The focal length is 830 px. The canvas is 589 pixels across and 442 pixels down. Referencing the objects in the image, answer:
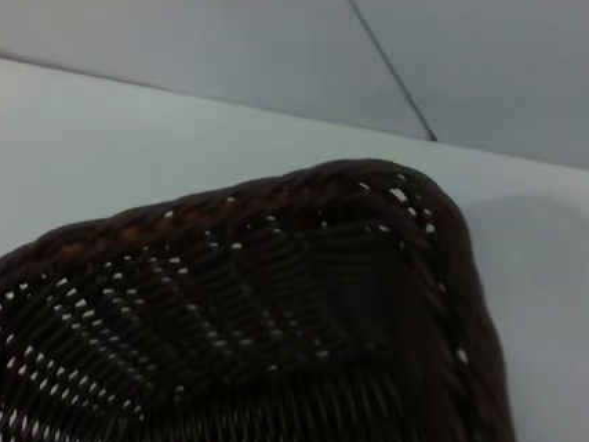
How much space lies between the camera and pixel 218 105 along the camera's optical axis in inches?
17.81

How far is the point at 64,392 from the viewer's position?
14.15 inches

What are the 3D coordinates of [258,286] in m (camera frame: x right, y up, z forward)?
(-0.014, -0.025, 0.320)

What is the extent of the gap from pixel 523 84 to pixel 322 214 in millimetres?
86

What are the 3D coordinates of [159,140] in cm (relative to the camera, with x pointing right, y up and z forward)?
(-7.5, 4.5, 46.1)

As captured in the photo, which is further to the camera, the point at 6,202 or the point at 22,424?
the point at 6,202

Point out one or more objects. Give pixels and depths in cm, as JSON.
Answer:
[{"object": "basket", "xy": [235, 404], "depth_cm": 36.4}]

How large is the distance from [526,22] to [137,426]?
0.791ft

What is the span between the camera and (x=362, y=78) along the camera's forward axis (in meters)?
0.350

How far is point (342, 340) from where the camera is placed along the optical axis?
344 mm

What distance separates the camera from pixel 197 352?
0.362 metres

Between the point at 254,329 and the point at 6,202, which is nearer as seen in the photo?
the point at 254,329

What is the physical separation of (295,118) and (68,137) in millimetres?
156

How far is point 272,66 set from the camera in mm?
379

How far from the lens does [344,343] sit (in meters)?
0.345

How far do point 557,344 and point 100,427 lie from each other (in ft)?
0.663

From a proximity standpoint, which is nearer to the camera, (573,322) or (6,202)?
(573,322)

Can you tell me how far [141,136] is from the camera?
469mm
